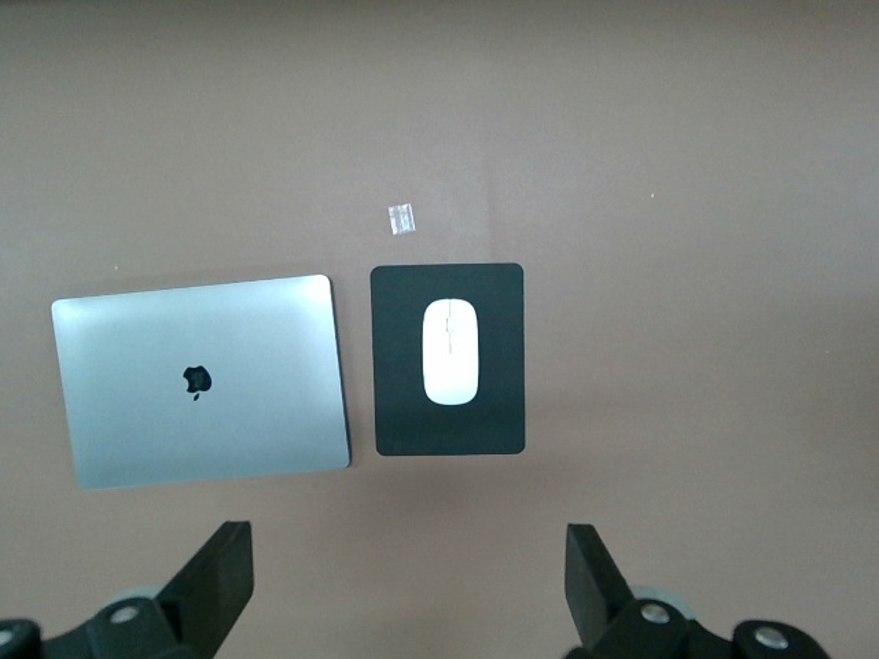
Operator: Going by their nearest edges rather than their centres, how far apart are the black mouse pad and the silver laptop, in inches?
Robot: 1.1
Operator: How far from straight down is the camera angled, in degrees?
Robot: 5
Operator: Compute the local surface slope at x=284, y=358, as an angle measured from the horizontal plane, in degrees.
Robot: 0
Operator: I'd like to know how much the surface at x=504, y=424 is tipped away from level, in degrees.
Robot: 0
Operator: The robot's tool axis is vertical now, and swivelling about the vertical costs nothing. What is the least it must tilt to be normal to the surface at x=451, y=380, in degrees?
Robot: 0
